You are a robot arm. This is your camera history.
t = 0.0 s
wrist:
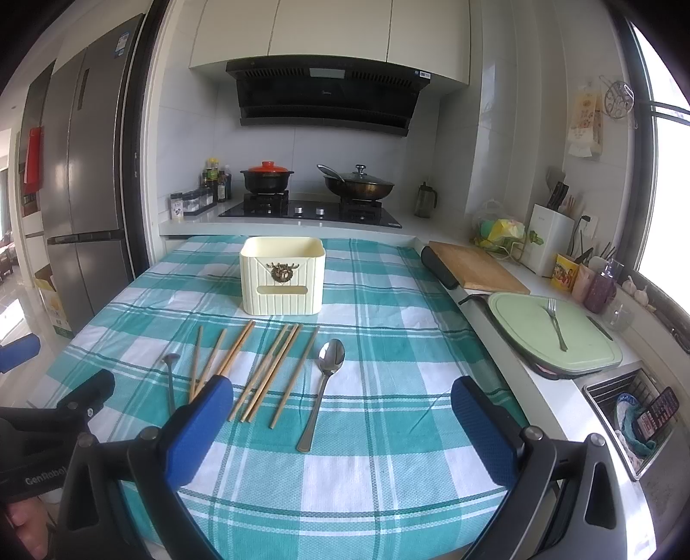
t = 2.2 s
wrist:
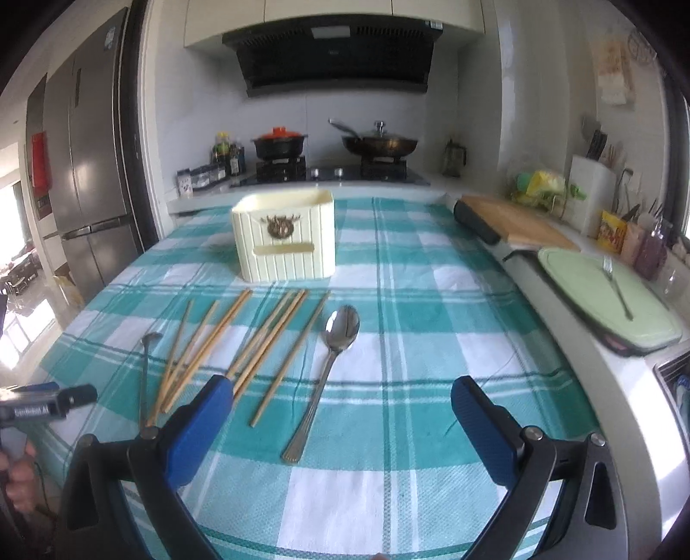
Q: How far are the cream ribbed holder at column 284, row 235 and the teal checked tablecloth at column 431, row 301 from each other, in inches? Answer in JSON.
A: {"result_in": 9.4}
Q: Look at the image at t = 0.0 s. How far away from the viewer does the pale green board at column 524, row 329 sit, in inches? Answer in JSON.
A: {"result_in": 16.2}
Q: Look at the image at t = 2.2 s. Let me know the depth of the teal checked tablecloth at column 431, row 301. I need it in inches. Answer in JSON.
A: {"result_in": 14.7}
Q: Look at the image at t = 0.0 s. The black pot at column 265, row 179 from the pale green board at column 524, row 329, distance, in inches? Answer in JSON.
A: {"result_in": 42.4}
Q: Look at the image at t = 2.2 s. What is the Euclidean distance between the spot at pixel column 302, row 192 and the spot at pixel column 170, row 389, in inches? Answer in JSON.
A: {"result_in": 15.5}
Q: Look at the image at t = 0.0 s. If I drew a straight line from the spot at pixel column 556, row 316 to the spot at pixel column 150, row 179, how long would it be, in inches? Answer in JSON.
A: {"result_in": 52.7}
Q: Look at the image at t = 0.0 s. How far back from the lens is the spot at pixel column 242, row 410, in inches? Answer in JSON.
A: {"result_in": 12.3}
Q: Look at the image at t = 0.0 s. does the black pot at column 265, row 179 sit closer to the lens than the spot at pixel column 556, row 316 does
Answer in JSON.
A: {"result": false}
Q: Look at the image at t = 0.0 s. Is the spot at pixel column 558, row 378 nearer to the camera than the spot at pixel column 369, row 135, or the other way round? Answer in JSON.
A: {"result": "spot at pixel column 558, row 378"}
